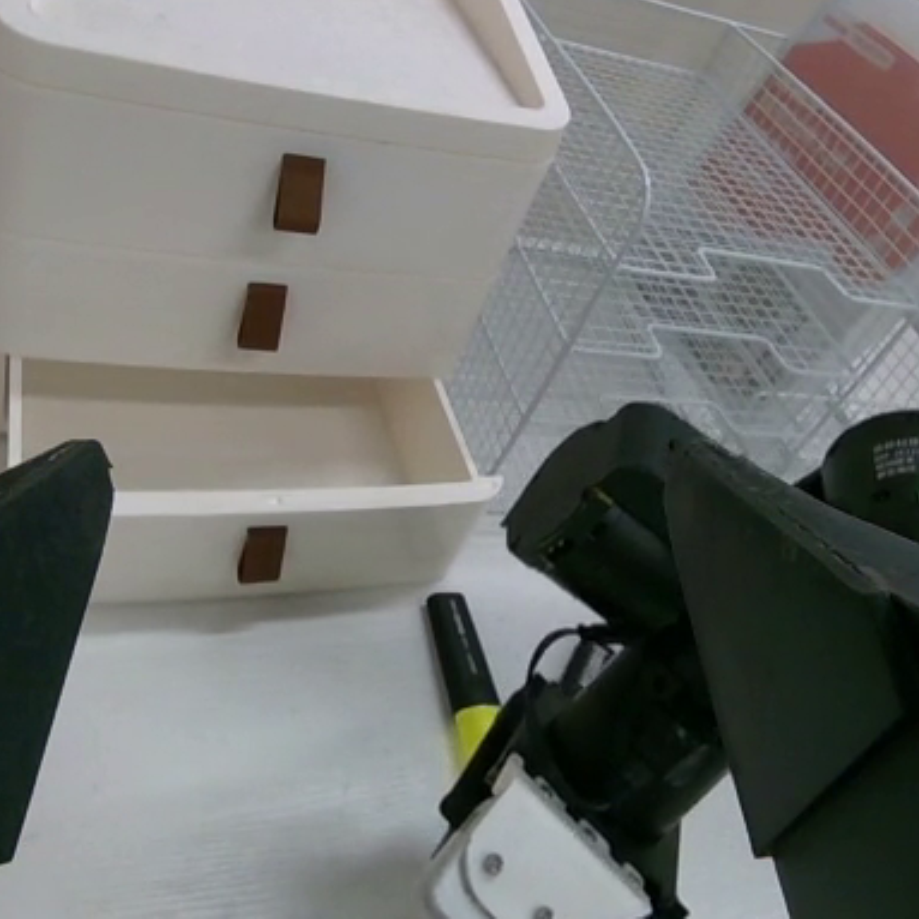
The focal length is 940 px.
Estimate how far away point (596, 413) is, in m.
0.719
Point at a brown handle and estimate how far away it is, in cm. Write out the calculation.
Pixel: (301, 176)
Opposite edges: (295, 230), (303, 156)
Size in pixels = sqrt((303 - 295)^2 + (230 - 156)^2) = 74 px
Physical size: about 3.3 cm
Distance from the camera = focal length * physical size / size in pixels = 940 * 3.3 / 74 = 41.9 cm
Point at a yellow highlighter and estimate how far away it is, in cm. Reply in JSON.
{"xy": [454, 641], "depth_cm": 51.2}
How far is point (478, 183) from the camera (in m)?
0.464
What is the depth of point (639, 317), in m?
0.818
